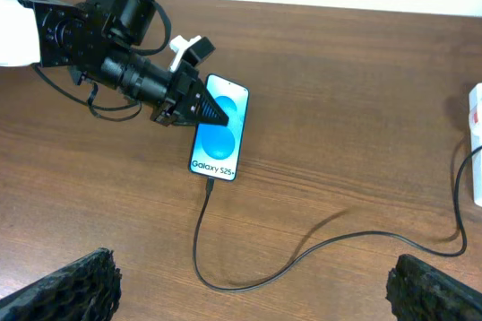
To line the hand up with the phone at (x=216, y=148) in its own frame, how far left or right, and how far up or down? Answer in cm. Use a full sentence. The in-plane displacement from the gripper axis to the phone at (x=216, y=148) amounts to 6.2 cm left and 9.4 cm down.
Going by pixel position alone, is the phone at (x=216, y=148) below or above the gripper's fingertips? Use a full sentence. The phone at (x=216, y=148) appears above the gripper's fingertips in the photo.
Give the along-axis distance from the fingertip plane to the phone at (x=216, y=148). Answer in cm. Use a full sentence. The fingertips would draw level with the phone at (x=216, y=148) after a forward move of 32.9 cm.
